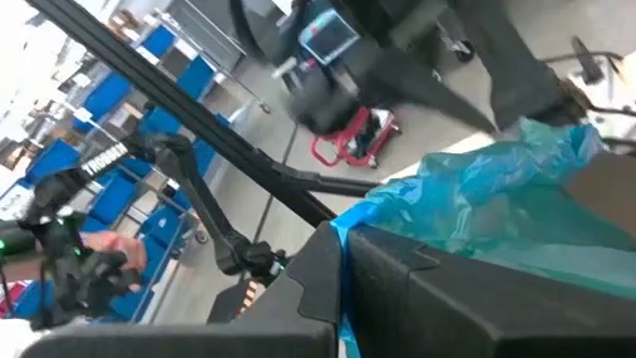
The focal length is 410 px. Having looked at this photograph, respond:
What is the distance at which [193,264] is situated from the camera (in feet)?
12.294

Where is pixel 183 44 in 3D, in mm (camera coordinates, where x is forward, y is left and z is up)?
(4321, 1473, 1470)

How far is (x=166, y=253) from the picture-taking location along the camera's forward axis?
3.514 m

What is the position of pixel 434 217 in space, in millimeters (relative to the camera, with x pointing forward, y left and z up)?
(128, -36, -12)

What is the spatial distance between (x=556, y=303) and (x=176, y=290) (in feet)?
12.981

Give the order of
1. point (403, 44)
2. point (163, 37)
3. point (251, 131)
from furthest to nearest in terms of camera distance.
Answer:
1. point (251, 131)
2. point (163, 37)
3. point (403, 44)

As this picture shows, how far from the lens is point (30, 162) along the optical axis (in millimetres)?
3243

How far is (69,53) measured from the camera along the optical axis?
136.38 inches

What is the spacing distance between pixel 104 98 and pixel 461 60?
288.5cm

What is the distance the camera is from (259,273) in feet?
2.830

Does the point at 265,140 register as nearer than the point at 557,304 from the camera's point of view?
No

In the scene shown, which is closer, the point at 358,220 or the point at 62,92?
the point at 358,220

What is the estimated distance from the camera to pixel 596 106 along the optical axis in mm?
555

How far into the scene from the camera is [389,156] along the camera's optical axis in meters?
2.378

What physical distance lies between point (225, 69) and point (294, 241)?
2.933 metres

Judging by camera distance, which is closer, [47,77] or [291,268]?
[291,268]

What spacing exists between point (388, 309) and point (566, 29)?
236.2 cm

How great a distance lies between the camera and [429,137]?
2214 millimetres

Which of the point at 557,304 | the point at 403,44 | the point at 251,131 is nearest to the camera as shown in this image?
the point at 557,304

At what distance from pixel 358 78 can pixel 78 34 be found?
462 mm

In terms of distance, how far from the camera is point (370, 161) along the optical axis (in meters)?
2.407

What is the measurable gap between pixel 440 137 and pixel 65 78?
322.3 centimetres

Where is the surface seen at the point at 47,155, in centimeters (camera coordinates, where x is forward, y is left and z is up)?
(311.6, 217.2, 19.0)
